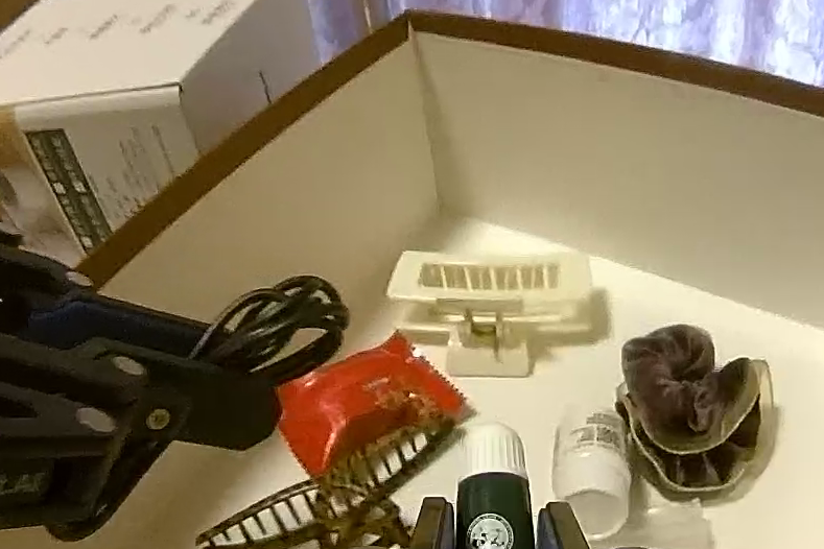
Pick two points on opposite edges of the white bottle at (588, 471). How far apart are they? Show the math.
True size ≈ 2.6 cm
Edges: (554, 471), (630, 471)
Size in pixels = 630 - 554 = 76 px
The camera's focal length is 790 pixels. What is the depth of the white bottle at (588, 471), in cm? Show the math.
Distance from the camera = focal length * true size / size in pixels = 790 * 2.6 / 76 = 27.0 cm
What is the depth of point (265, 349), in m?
0.18
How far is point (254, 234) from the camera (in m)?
0.29
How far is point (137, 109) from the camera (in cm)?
28.2
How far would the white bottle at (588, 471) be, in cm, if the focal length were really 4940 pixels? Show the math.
Distance from the camera = focal length * true size / size in pixels = 4940 * 2.6 / 76 = 169.0 cm
